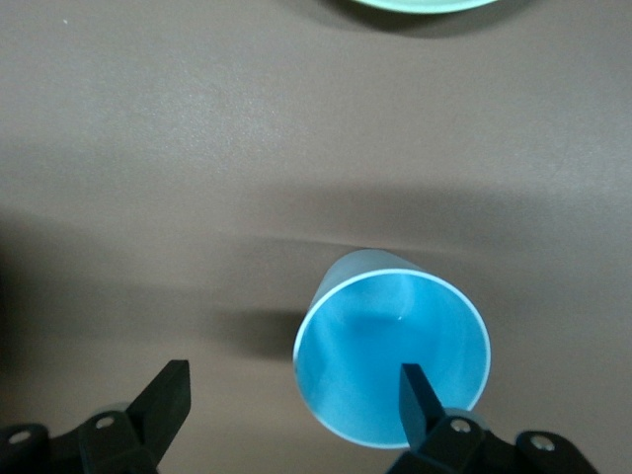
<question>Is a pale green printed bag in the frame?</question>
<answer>no</answer>
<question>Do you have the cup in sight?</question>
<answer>yes</answer>
